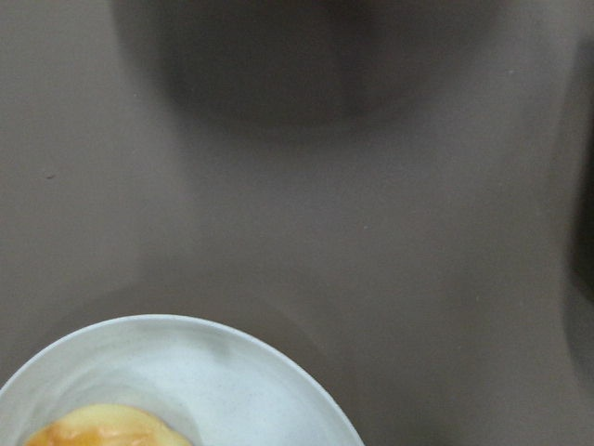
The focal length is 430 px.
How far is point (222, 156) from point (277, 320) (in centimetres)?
8.7

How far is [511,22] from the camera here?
201 millimetres

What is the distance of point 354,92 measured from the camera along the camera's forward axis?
210 mm

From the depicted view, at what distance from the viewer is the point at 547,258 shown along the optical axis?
19.9cm

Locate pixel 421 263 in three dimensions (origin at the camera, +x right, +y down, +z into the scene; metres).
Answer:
(0.059, 0.020, 0.206)

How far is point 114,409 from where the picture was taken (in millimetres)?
215

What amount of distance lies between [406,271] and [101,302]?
159 mm

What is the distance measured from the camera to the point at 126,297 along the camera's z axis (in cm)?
22.5

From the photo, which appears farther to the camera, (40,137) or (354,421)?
(40,137)

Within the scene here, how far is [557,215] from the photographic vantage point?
0.199 metres

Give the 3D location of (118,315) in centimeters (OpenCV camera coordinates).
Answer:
(-9.5, 4.9, 22.6)

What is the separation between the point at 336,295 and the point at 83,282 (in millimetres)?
134

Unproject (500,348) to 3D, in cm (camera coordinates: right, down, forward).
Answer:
(9.5, 6.0, 20.2)

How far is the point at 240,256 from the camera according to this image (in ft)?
0.713

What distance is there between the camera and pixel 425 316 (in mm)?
206

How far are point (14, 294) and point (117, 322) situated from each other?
0.230ft

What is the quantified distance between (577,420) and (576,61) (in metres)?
0.165

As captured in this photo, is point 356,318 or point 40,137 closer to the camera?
point 356,318

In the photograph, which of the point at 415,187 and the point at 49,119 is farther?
the point at 49,119

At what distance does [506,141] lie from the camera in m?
0.201

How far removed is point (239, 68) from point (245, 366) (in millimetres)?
149
